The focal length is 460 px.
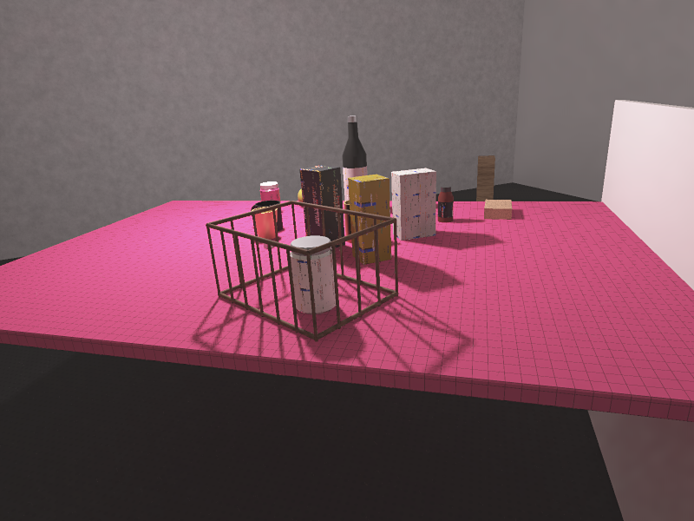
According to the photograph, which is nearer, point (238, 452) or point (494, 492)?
point (494, 492)

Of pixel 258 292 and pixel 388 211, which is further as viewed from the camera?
pixel 388 211

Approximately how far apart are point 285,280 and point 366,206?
0.781ft

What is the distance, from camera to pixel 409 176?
1132 mm

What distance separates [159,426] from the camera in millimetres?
1561

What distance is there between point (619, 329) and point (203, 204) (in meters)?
1.463

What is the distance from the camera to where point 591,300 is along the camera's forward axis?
2.638ft

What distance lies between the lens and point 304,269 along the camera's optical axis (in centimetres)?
78.1

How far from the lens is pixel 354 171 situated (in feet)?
4.599

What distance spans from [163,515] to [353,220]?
0.944 m

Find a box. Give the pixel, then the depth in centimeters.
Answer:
[414,202], 115.8 centimeters

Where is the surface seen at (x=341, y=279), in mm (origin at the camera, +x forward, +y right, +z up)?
(964, -12, -40)

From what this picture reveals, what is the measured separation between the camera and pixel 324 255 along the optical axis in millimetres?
782

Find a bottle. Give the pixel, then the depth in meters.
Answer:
[445, 205], 1.297 meters

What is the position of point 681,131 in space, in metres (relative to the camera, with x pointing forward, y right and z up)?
(0.890, 0.654, 0.252)

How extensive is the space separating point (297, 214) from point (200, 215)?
352 mm

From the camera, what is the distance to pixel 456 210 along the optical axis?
143.5 centimetres

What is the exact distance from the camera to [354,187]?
1001 millimetres

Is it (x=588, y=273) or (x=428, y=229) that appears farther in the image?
(x=428, y=229)
